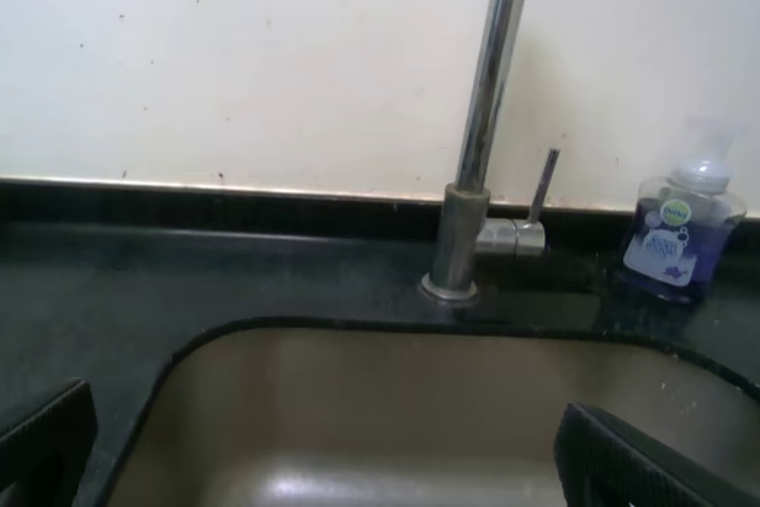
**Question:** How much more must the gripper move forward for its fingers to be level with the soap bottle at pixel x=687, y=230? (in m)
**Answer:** 0.277 meters ahead.

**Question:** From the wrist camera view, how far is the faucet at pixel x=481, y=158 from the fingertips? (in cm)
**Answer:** I estimate 28.6 centimeters.

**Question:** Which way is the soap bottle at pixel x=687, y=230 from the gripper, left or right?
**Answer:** My answer: right.

